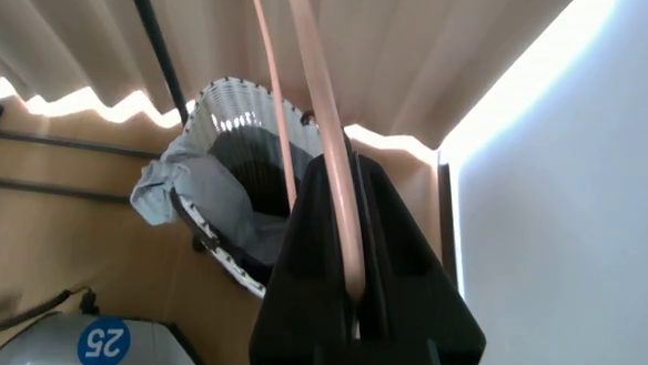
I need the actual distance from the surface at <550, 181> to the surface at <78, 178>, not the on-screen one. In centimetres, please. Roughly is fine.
124cm
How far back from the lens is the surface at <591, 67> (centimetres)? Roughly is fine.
64cm
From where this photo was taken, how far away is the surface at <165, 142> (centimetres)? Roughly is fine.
112cm
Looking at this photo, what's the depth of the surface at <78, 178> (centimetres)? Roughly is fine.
105cm
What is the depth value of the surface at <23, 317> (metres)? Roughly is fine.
0.90m
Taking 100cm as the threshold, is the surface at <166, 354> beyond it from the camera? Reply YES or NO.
NO
